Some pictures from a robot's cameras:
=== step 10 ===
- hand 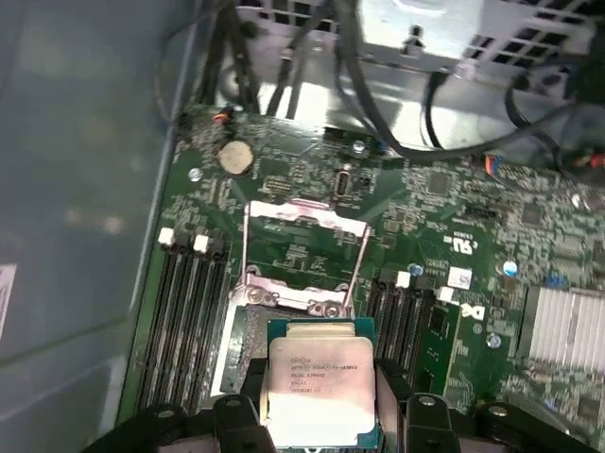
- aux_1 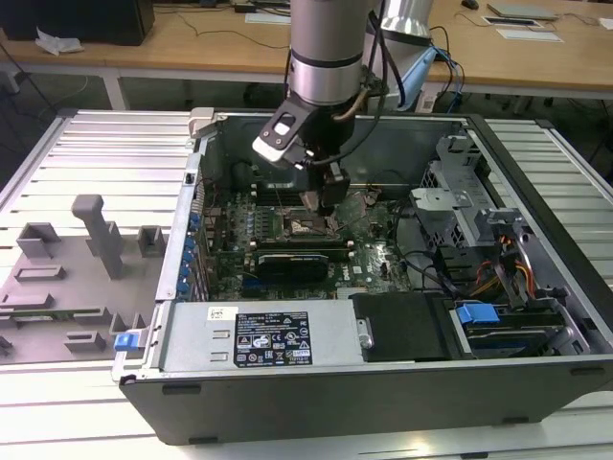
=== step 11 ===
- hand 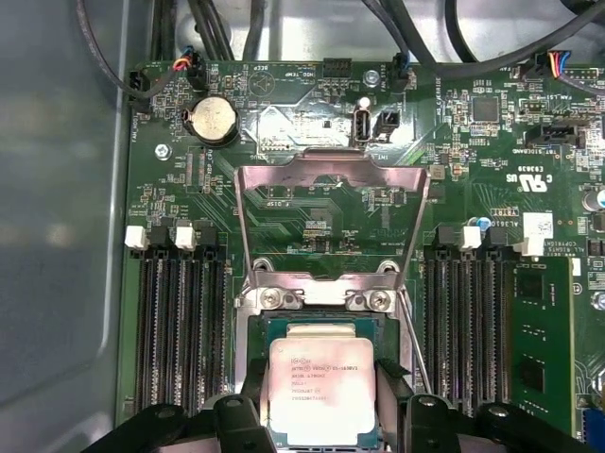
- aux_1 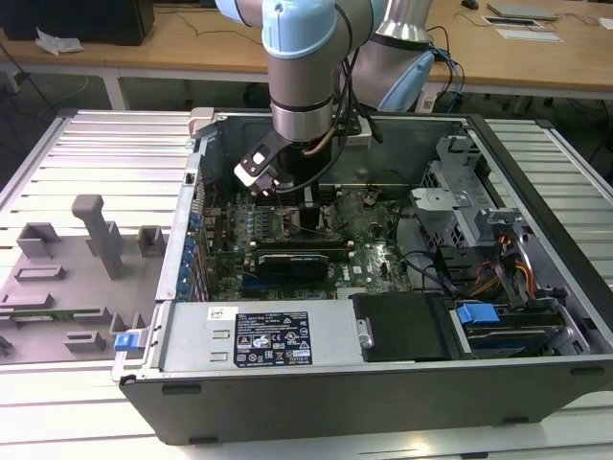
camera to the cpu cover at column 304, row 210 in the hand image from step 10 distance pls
about 9 inches
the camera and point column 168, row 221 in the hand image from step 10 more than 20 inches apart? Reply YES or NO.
NO
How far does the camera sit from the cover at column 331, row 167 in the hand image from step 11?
about 7 inches
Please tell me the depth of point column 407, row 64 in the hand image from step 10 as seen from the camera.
about 6 inches
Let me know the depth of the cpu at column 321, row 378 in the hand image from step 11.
about 6 inches
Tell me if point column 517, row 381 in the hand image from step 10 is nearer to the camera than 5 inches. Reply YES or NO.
NO
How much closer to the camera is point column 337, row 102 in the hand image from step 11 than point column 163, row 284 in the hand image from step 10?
2 inches
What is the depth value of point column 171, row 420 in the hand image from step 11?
about 4 inches
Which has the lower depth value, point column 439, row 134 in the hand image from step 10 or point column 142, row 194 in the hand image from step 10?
point column 142, row 194 in the hand image from step 10
